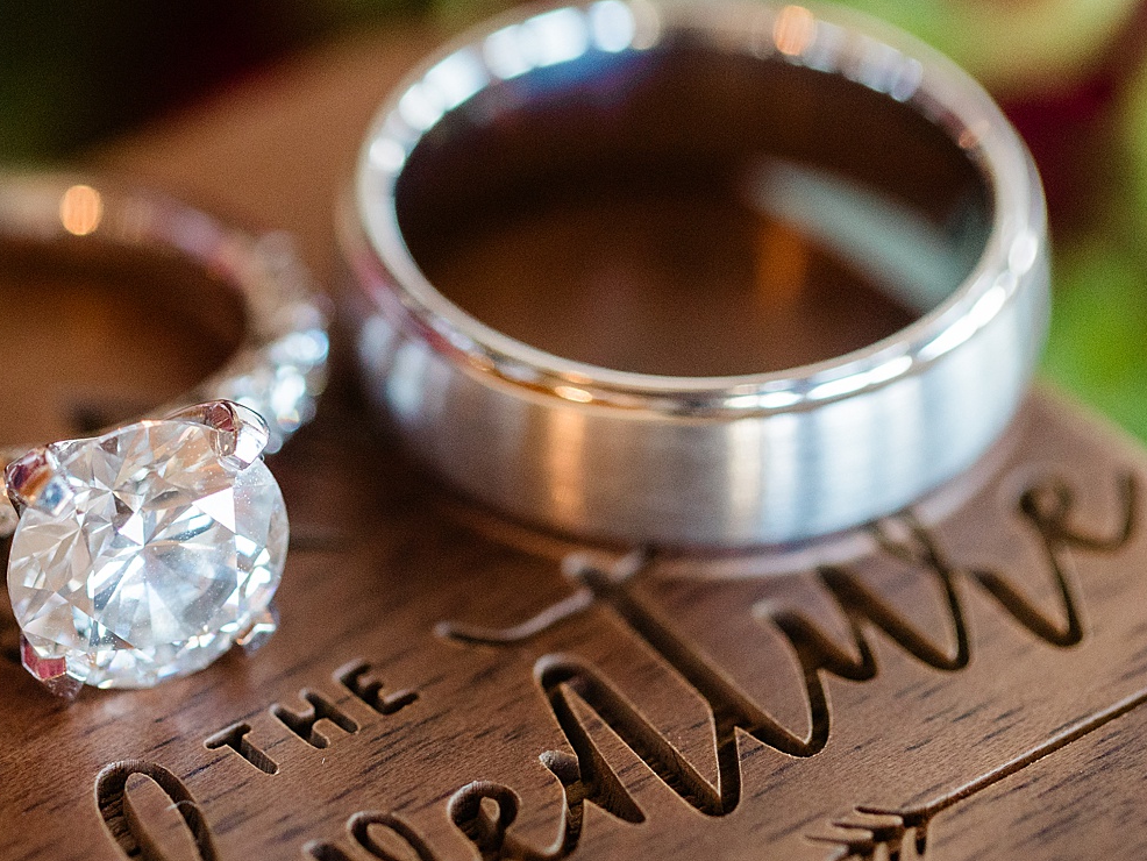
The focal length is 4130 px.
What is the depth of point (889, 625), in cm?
13.0
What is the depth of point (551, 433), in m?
0.130
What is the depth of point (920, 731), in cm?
12.6
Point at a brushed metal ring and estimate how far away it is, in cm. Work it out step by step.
Position in the image: (691, 422)
Endpoints: (342, 254), (1040, 347)
Apparent span = sqrt((1040 - 342)**2 + (347 - 254)**2) = 704 px
True span ~ 2.2 cm
Depth = focal length * true span / apparent span = 4130 * 2.2 / 704 = 12.9 cm
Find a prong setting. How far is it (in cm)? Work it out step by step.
Position in the image: (148, 548)
Endpoints: (26, 659), (266, 438)
Apparent span = sqrt((266 - 26)**2 + (659 - 438)**2) = 326 px
True span ~ 1.0 cm
Depth = focal length * true span / apparent span = 4130 * 1.0 / 326 = 12.7 cm
